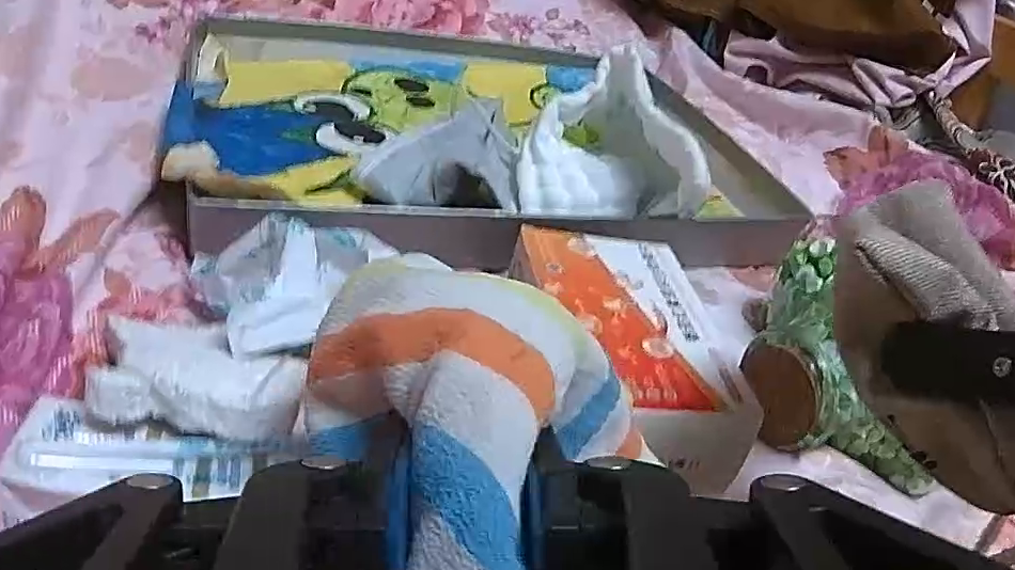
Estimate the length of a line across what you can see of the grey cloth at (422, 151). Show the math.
True size ≈ 7.9 cm
Endpoints: (369, 149), (515, 156)
Apparent size = √((515 - 369)² + (156 - 149)²) = 146 px
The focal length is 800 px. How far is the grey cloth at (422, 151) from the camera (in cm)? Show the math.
Distance = focal length × true size / apparent size = 800 × 7.9 / 146 = 43.3 cm
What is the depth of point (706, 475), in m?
0.28
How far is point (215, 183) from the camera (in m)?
0.34
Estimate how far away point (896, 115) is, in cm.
62.0
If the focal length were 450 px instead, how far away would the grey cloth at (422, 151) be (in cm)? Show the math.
Distance = focal length × true size / apparent size = 450 × 7.9 / 146 = 24.3 cm
